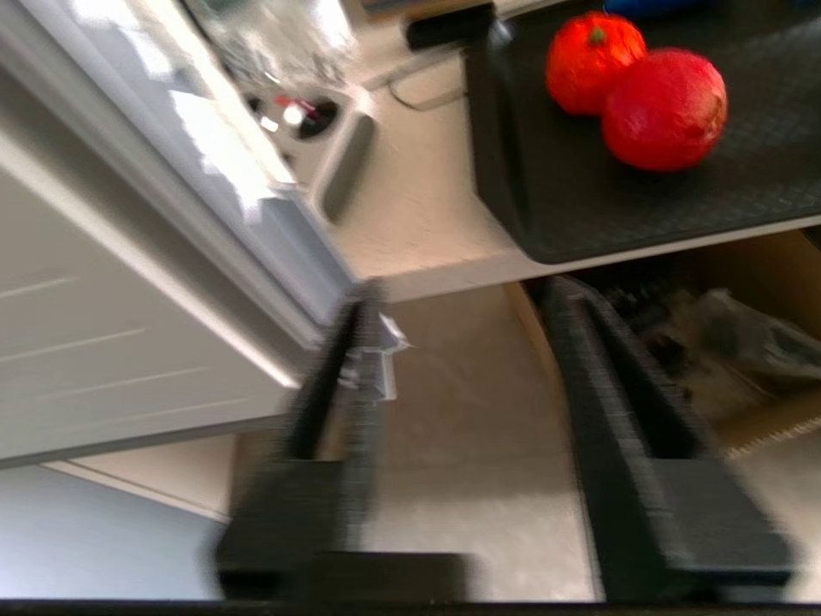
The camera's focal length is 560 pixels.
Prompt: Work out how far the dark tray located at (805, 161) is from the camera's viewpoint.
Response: About 15.2 in

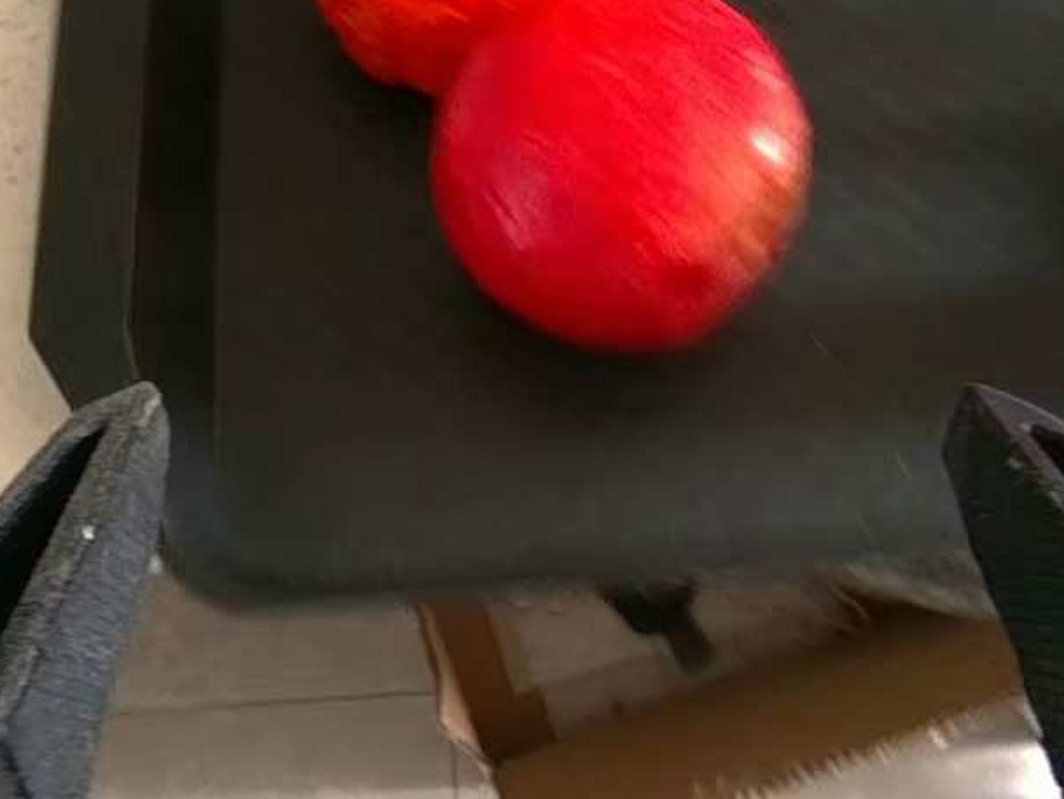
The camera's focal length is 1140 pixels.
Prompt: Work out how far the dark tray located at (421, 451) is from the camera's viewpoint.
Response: About 11.6 in

